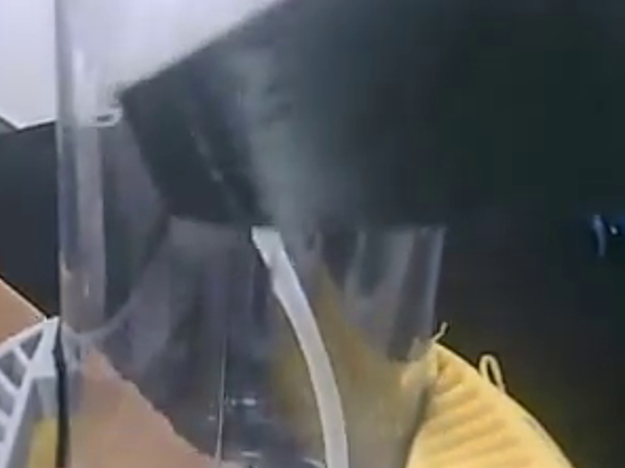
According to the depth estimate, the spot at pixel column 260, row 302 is 102 mm from the camera.
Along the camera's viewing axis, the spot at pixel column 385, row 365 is 108 mm out.
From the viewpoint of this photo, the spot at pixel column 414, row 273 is 107 mm away.
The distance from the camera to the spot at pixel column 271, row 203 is 91 mm.
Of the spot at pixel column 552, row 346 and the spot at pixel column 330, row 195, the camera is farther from the spot at pixel column 552, row 346.
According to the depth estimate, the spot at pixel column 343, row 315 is 103 mm from the camera.
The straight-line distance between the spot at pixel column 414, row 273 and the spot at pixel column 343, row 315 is 10 mm.
